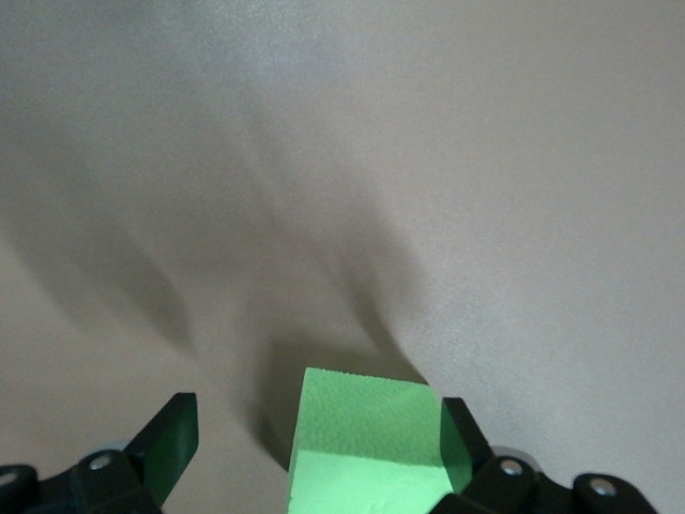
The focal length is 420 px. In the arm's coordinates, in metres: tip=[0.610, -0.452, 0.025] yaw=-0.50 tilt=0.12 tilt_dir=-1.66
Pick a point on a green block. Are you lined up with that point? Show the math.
Green block: pixel (364, 439)
Going straight down, the gripper lands at: (319, 418)
Offset right in the image ≈ 0.017 m
Offset up in the image ≈ -0.001 m
Image right, in the arm's axes = (cos(yaw), sin(yaw)) = (cos(-0.50), sin(-0.50)) = (0.878, -0.479)
Image up, in the arm's axes = (-sin(yaw), cos(yaw)) = (0.479, 0.878)
Move = offset right · image right + offset up · image up = 0.017 · (0.878, -0.479) + (-0.001) · (0.479, 0.878) = (0.014, -0.009) m
New position = tip + move = (0.610, -0.452) + (0.014, -0.009) = (0.624, -0.461) m
Length of the move = √(0.014² + (-0.009)²) = 0.017 m
Lined up (within 0.02 m)? 0.017 < 0.02, so yes
